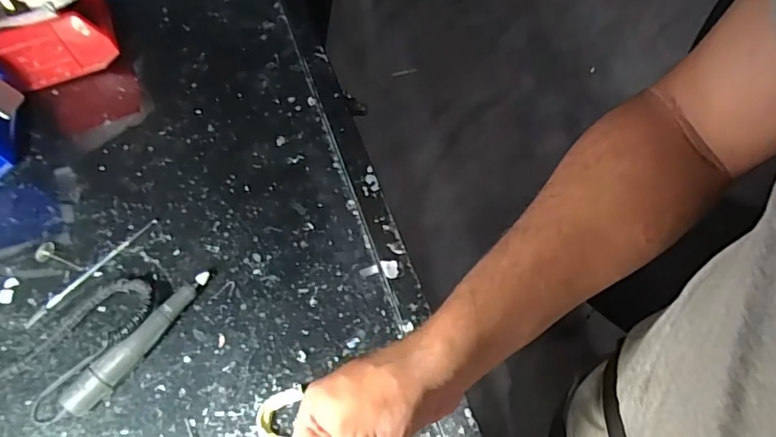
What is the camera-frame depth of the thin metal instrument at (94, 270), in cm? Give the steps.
Opposite edges: (23, 326), (154, 219)
Real size parallel to the image plane ≈ 18.1 cm
Size in the image = sqrt((154 - 23)^2 + (326 - 219)^2) = 169 px
Focal length ≈ 530 px
Distance = focal length * real size / size in the image = 530 * 18.1 / 169 = 56.8 cm
